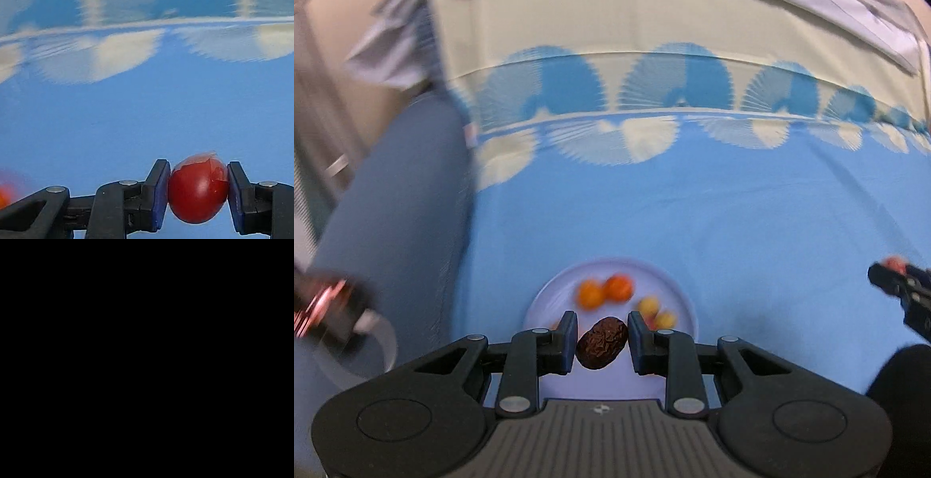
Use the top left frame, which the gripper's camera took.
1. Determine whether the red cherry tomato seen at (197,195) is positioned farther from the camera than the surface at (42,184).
no
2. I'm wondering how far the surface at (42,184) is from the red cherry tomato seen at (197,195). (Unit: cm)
34.5 centimetres
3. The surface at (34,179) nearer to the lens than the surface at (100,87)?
yes
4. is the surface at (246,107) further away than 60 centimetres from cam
no
